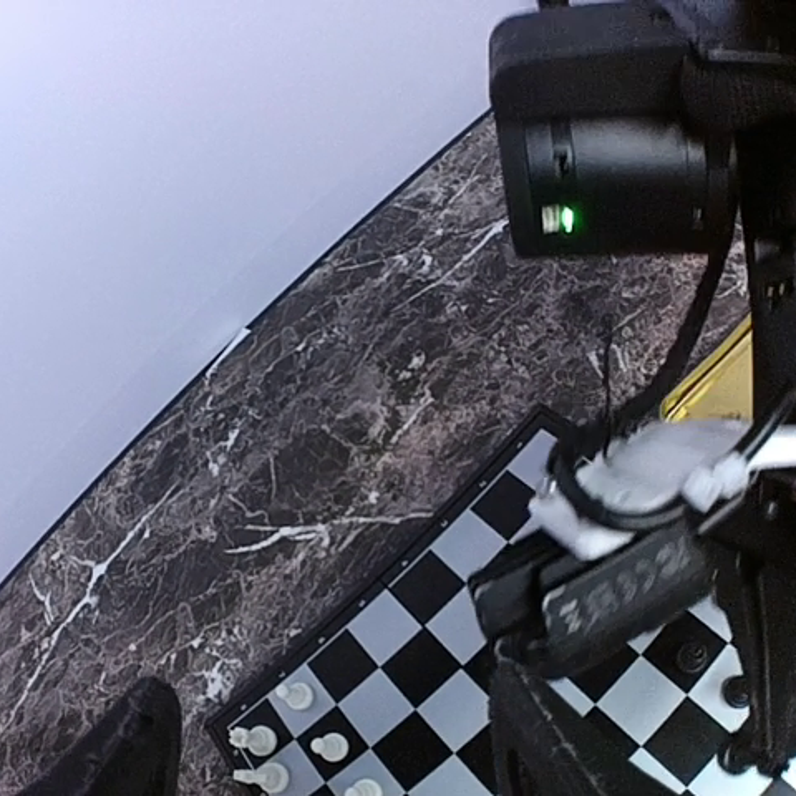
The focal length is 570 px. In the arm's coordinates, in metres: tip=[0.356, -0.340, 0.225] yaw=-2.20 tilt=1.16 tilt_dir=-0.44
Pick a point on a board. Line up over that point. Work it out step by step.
Board: at (445, 589)
Spot straight below the gripper: (510, 752)
Error right in the picture ≈ -0.022 m
Error up in the picture ≈ 0.091 m
Picture right, in the arm's axes = (cos(yaw), sin(yaw)) = (cos(-2.20), sin(-2.20)) = (-0.589, -0.808)
Picture up, in the arm's axes = (-sin(yaw), cos(yaw)) = (0.808, -0.589)
Move = error right * picture right + error up * picture up = -0.022 * (-0.589, -0.808) + 0.091 * (0.808, -0.589) = (0.086, -0.036) m
Target = tip + move = (0.356, -0.340) + (0.086, -0.036) = (0.442, -0.376) m
Length of the move = sqrt(0.086^2 + (-0.036)^2) = 0.093 m
Already lined up (within 0.02 m)? 0.093 >= 0.02, so no
